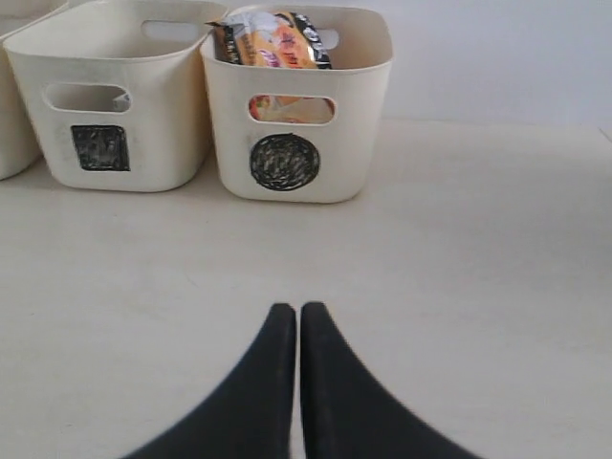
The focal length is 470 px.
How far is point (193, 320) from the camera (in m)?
0.357
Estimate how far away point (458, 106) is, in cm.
65.8
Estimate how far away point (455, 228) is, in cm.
46.1
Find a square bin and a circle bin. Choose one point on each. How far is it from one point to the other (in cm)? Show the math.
Square bin: at (100, 147), depth ≈ 46.5 cm
Circle bin: at (284, 161), depth ≈ 45.8 cm
Difference across the image ≈ 18.1 cm
Depth difference = 46.5 − 45.8 = 0.7 cm
Straight-line distance = √(difference across the image² + depth difference²) = √(18.1² + 0.7²) = 18.1 cm
